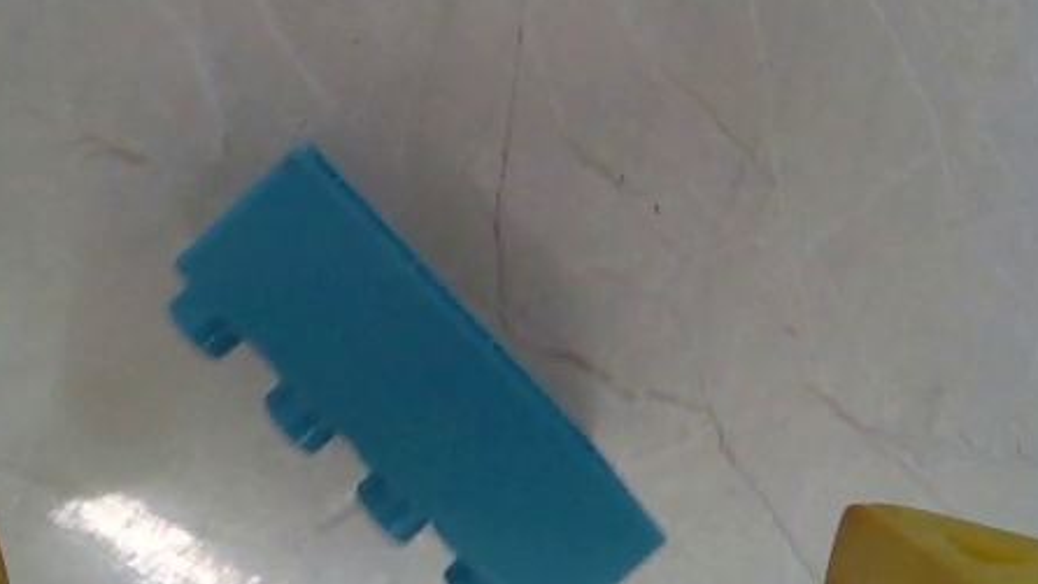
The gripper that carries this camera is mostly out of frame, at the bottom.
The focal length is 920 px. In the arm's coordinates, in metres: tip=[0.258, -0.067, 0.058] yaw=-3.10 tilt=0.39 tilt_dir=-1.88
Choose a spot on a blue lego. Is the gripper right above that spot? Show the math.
Blue lego: at (385, 364)
Spot straight below the gripper: (397, 512)
Gap right in the image: about -0.001 m
Gap up in the image: about 0.017 m
Image right, in the arm's axes = (cos(yaw), sin(yaw)) = (cos(-3.10), sin(-3.10)) = (-0.999, -0.042)
Image up, in the arm's axes = (-sin(yaw), cos(yaw)) = (0.042, -0.999)
Move = gap right * image right + gap up * image up = -0.001 * (-0.999, -0.042) + 0.017 * (0.042, -0.999) = (0.002, -0.017) m
Goal = tip + move = (0.258, -0.067) + (0.002, -0.017) = (0.260, -0.084) m
Length of the move = sqrt(0.002^2 + (-0.017)^2) = 0.017 m
Lined up (within 0.02 m)? 0.017 < 0.02, so yes
